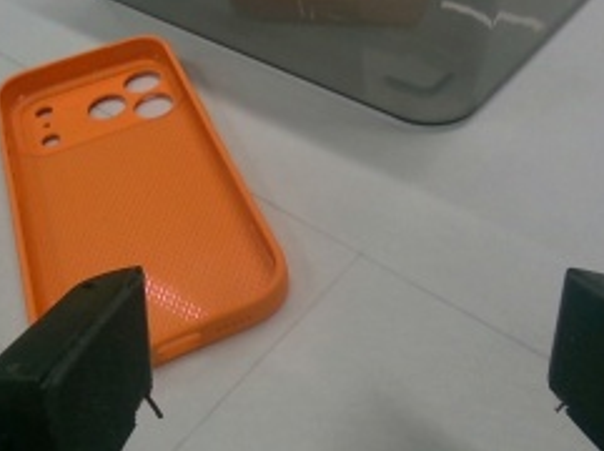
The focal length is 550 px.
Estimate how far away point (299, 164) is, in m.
0.203
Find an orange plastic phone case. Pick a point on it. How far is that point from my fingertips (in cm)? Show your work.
Where the fingertips would meet: pixel (342, 314), depth ≈ 11.2 cm
Orange plastic phone case: pixel (129, 194), depth ≈ 19.7 cm
Ahead = object depth − fingertip depth = 19.7 − 11.2 = 8.5 cm
Right of the fingertips ≈ -7.0 cm
Down from the fingertips ≈ -3.7 cm
Total distance = √(ahead² + right² + down²) = √(8.5² + (-7.0)² + (-3.7)²) = 11.6 cm
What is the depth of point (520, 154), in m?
0.193
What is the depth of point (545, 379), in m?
0.143
